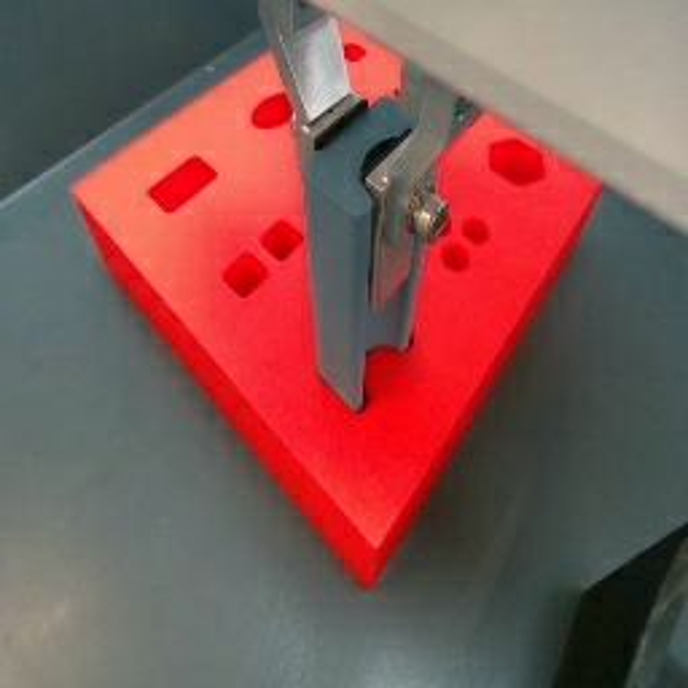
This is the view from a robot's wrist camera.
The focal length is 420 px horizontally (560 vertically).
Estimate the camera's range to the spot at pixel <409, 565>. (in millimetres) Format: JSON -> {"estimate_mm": 190}
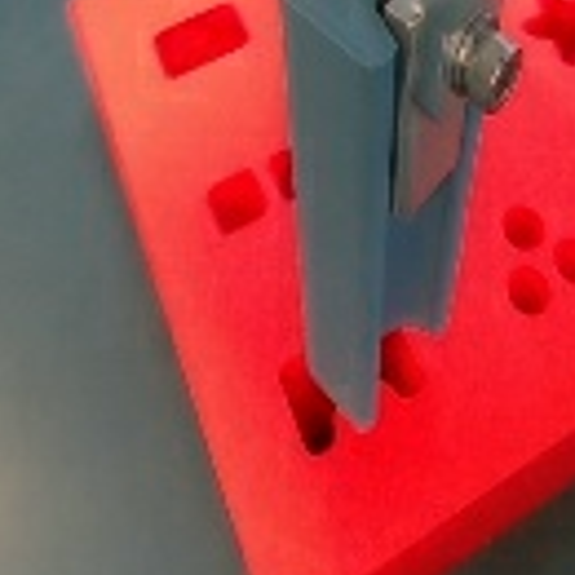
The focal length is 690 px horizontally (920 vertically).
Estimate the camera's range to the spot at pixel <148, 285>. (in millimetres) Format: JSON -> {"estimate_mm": 299}
